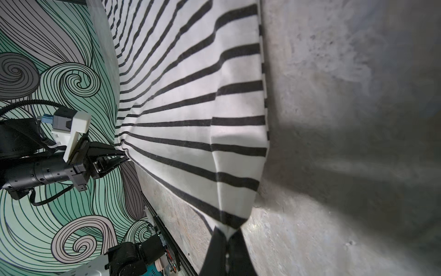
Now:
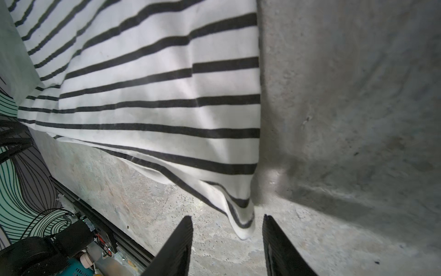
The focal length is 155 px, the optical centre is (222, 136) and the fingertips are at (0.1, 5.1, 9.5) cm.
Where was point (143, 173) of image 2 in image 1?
[194, 213]
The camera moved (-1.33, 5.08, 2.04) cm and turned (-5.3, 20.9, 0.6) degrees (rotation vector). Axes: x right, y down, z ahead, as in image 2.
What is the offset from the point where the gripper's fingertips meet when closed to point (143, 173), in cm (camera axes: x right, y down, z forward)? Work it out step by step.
In image 1: (194, 213)
Lens distortion: small, but non-square pixels can throw off triangulation
Depth ≈ 16.9 cm
Right of the camera ≈ -8.7 cm
Down from the camera ≈ 3.7 cm
From the fingertips = (right, down, depth) − fingertips = (-8.7, 3.7, 16.9) − (0.1, 5.1, 9.5) = (-8.8, -1.4, 7.4) cm
If I closed now, would that point be between the fingertips? no
